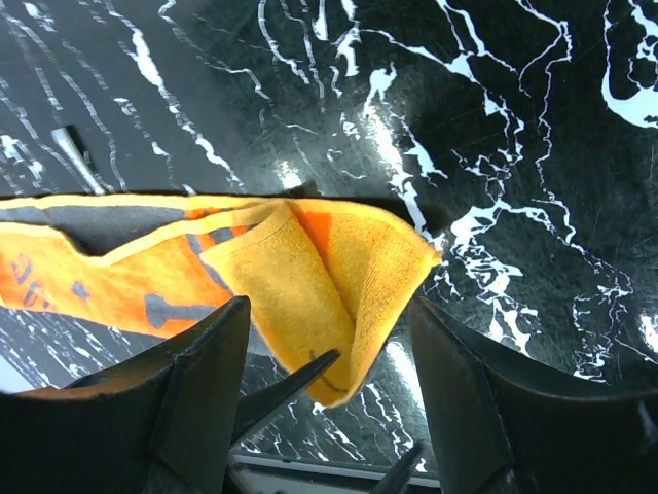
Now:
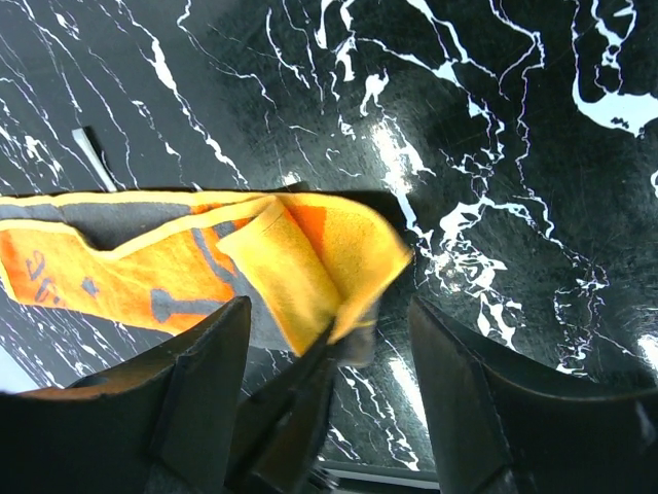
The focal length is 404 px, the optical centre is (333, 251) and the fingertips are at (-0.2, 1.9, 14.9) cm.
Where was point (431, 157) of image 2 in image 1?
[442, 159]
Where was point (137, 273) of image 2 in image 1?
[130, 278]
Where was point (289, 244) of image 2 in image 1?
[293, 252]
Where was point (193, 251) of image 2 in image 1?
[189, 257]
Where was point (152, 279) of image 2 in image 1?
[146, 284]
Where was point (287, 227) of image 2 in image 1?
[292, 235]
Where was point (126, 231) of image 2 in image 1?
[116, 235]
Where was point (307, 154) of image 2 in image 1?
[307, 155]
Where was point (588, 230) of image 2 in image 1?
[613, 235]
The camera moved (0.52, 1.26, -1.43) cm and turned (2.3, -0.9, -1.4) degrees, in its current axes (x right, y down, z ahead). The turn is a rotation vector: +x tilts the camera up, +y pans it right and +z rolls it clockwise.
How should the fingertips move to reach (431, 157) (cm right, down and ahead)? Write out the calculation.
In image 1: (442, 159)
Lens distortion: small
Without the rotation = (442, 159) rotated by (-2.3, 0.9, 1.4) degrees = (450, 178)
Disparity in y = 178 − 157 = 21 px
Pixels from centre = 178 − 251 = -73 px
Depth = (focal length × move down − pixels from centre × move ahead) ÷ disparity = (404 × 1.26 − (-73) × (-1.43)) ÷ 21 = (509.04 − 104.39) ÷ 21 = 404.65 ÷ 21 = 19.3 cm
Right of the camera = (x − centre x) × depth ÷ focal length = (431 − 333) × 19.3 ÷ 404 = 4.7 cm
Down from the camera = (y − centre y) × depth ÷ focal length = (157 − 251) × 19.3 ÷ 404 = -4.5 cm
Offset = (right, down, depth) − fingertips = (4.7, -4.5, 19.3) − (-0.2, 1.9, 14.9) = (4.9, -6.4, 4.4) cm
Between the fingers? no
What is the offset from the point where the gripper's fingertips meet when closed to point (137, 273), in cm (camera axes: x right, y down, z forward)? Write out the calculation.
In image 1: (130, 278)
Lens distortion: small
Without the rotation = (130, 278) rotated by (-2.3, 0.9, 1.4) degrees = (136, 289)
Disparity in y = 289 − 273 = 16 px
Pixels from centre = 289 − 251 = 38 px
Depth = (focal length × move down − pixels from centre × move ahead) ÷ disparity = (404 × 1.26 − 38 × (-1.43)) ÷ 16 = (509.04 − (-54.34)) ÷ 16 = 563.38 ÷ 16 = 35.2 cm
Right of the camera = (x − centre x) × depth ÷ focal length = (137 − 333) × 35.2 ÷ 404 = -17.1 cm
Down from the camera = (y − centre y) × depth ÷ focal length = (273 − 251) × 35.2 ÷ 404 = 1.9 cm
Offset = (right, down, depth) − fingertips = (-17.1, 1.9, 35.2) − (-0.2, 1.9, 14.9) = (-16.9, 0.0, 20.3) cm
Between the fingers? no
